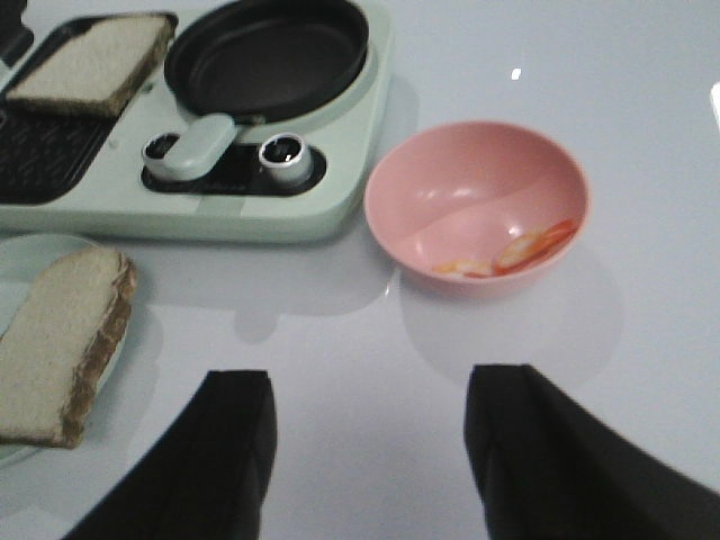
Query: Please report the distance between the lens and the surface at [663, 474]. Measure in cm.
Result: 7.3 centimetres
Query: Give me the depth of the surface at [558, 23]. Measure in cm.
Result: 51.8 centimetres
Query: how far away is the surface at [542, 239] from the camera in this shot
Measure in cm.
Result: 34.0 centimetres
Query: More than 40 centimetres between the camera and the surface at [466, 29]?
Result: yes
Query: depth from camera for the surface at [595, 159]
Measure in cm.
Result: 41.3 centimetres
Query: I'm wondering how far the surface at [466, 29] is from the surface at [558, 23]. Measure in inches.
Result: 3.3 inches
